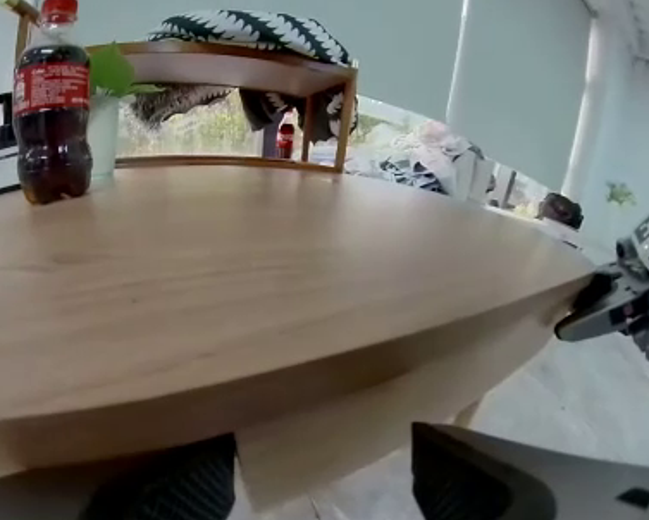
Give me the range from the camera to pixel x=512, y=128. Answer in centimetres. 138.5 cm.
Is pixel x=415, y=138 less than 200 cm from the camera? Yep.
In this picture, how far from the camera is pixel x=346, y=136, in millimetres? 598 mm.
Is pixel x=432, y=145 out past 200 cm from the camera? Nope.
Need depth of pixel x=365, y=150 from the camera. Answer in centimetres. 147.7 cm.
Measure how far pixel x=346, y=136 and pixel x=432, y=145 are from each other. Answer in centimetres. 73.2 cm.
